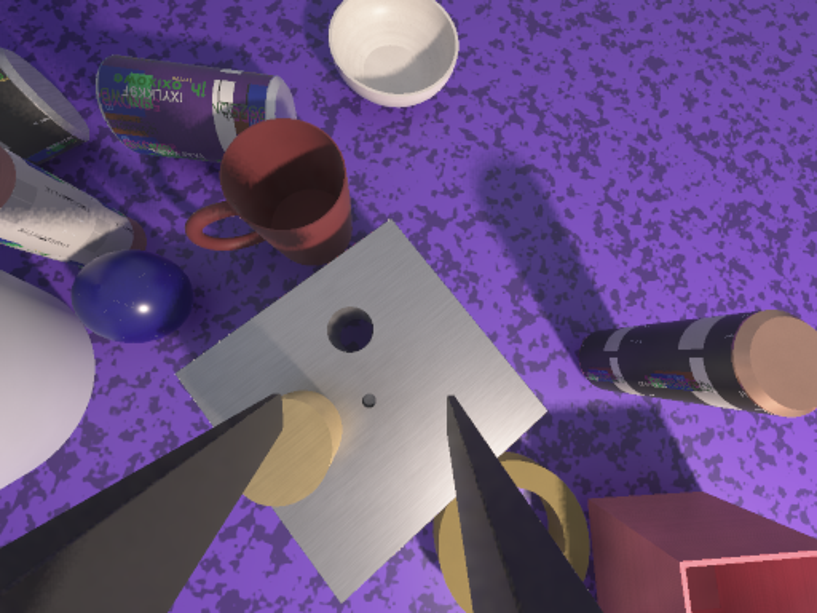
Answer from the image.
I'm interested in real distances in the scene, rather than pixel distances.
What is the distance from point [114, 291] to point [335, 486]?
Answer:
About 7.2 inches
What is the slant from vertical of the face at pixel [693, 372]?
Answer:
About 0 degrees
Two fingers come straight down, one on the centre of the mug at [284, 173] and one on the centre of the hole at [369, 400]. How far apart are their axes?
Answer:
About 5.9 inches
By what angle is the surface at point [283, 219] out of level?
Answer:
About 1 degree
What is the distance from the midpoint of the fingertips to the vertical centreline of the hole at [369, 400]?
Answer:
About 0.2 inches
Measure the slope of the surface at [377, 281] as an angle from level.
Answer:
About 0 degrees
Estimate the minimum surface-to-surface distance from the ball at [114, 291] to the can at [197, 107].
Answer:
About 3.2 inches
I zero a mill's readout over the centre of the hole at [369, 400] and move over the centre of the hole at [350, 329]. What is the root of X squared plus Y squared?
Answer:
About 1.8 inches
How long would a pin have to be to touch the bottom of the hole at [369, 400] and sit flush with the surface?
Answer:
About 0.6 inches
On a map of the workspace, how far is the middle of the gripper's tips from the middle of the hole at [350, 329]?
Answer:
About 1.6 inches
